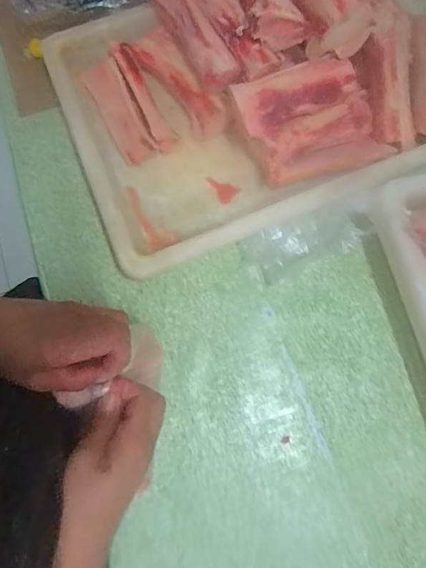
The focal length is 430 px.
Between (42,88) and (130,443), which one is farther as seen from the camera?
(42,88)

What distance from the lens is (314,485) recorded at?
601mm

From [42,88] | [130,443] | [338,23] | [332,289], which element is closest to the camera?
[130,443]

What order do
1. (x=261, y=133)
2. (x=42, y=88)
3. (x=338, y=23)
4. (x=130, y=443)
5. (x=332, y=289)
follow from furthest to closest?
(x=42, y=88) > (x=332, y=289) > (x=261, y=133) > (x=338, y=23) > (x=130, y=443)

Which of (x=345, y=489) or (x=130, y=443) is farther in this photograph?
(x=345, y=489)

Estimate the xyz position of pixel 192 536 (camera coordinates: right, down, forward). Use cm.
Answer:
(-2.8, 31.2, 59.3)

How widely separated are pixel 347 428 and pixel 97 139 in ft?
1.795

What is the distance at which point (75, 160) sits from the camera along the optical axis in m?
0.675

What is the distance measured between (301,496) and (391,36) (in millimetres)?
632

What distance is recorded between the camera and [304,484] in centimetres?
60.1

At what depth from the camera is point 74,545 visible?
1.086 feet

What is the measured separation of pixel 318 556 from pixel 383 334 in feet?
0.948

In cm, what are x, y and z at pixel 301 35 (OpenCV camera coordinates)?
(12.2, -34.3, 55.6)

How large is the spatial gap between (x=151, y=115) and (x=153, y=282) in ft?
0.852

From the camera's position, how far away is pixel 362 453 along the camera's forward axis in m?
0.614

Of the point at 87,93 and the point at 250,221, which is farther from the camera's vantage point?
the point at 87,93

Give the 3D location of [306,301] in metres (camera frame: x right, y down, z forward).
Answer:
(0.133, 0.021, 0.638)

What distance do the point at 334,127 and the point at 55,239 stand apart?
0.459m

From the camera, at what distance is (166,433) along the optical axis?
0.601 meters

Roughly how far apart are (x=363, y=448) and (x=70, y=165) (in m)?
0.596

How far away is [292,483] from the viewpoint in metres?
0.602

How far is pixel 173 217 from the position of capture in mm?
657

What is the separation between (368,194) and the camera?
1.993 feet
